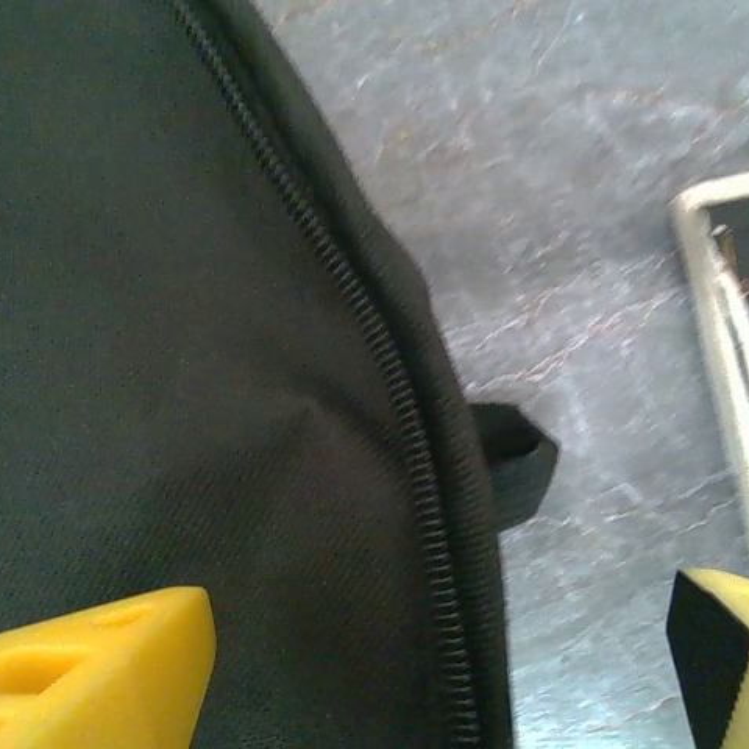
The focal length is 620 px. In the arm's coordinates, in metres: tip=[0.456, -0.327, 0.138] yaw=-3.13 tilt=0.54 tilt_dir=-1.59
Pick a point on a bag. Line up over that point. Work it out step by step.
Bag: at (128, 311)
Going straight down, the gripper lands at: (438, 506)
Offset right in the image: about -0.083 m
Offset up in the image: about 0.060 m
Image right, in the arm's axes = (cos(yaw), sin(yaw)) = (cos(-3.13), sin(-3.13)) = (-1.000, -0.012)
Image up, in the arm's axes = (-sin(yaw), cos(yaw)) = (0.012, -1.000)
Move = offset right * image right + offset up * image up = -0.083 * (-1.000, -0.012) + 0.060 * (0.012, -1.000) = (0.084, -0.059) m
Target = tip + move = (0.456, -0.327) + (0.084, -0.059) = (0.540, -0.386) m
Length of the move = sqrt(0.084^2 + (-0.059)^2) = 0.103 m
Lined up to begin with (within 0.02 m)? 0.103 >= 0.02, so no
